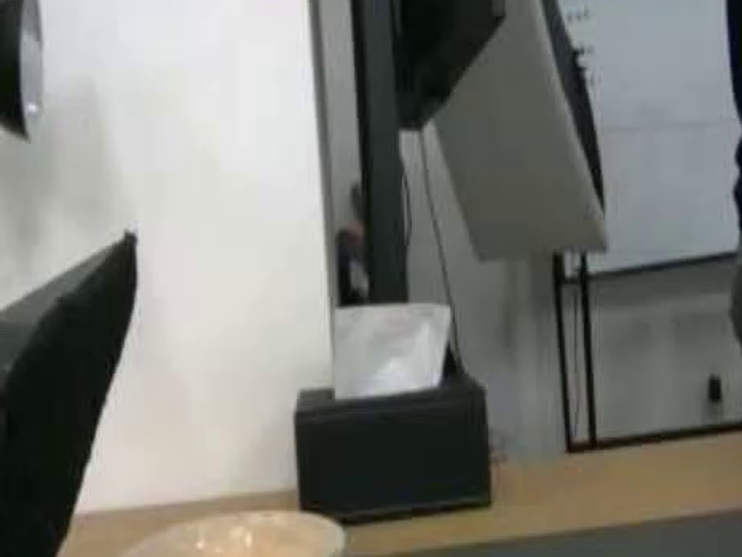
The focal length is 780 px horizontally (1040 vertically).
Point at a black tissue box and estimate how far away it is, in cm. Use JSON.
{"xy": [386, 457], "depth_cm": 79.7}
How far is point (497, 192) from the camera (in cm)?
217.0
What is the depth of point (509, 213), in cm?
217.4
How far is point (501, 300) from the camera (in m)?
3.253
